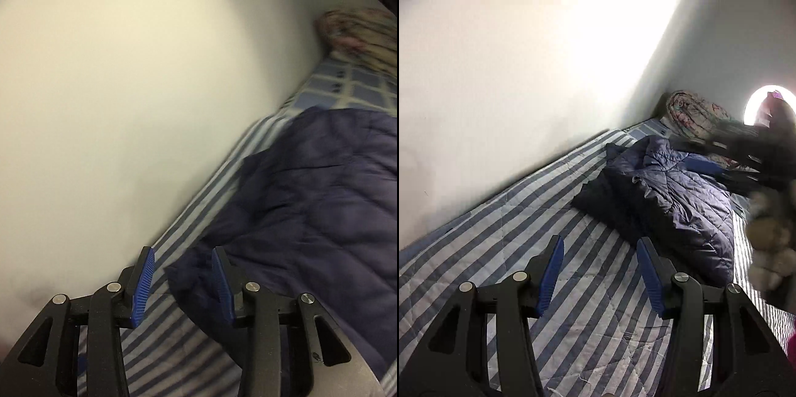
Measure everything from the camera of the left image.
the jacket @ (324, 208) camera range: 20.8 centimetres
pixel (210, 158) camera range: 41.0 centimetres
pixel (97, 297) camera range: 6.3 centimetres
